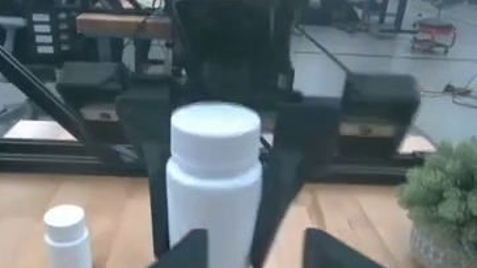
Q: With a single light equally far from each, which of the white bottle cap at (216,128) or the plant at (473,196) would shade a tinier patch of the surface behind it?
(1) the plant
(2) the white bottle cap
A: (2)
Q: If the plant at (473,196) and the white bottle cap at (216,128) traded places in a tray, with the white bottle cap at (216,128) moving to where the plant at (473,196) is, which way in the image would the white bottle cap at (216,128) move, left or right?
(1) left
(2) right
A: (2)
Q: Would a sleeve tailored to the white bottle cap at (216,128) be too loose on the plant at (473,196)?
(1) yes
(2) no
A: (2)
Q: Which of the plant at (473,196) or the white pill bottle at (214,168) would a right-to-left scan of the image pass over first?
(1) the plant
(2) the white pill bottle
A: (1)
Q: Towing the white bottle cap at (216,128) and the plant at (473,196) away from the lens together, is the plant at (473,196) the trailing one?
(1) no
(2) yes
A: (1)
